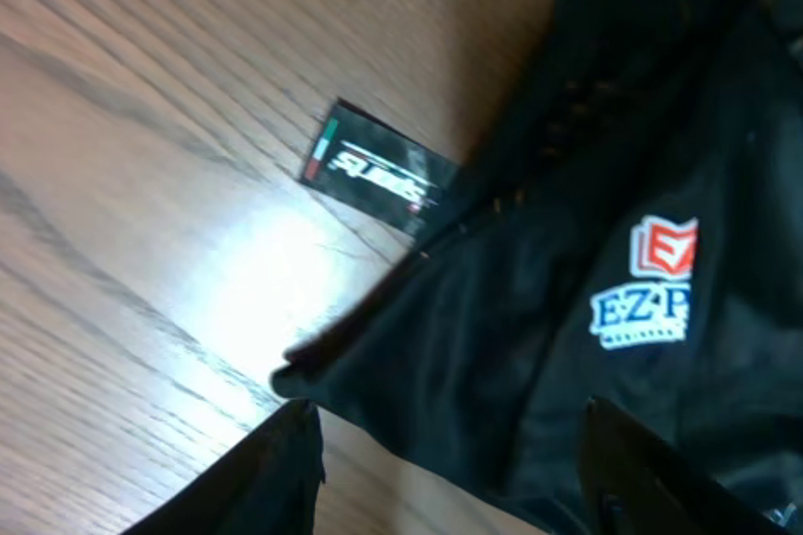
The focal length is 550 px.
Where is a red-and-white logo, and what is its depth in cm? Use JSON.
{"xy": [661, 239], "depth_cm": 19.8}
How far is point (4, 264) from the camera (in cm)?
19.3
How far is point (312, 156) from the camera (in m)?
0.189
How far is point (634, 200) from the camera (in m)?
0.195
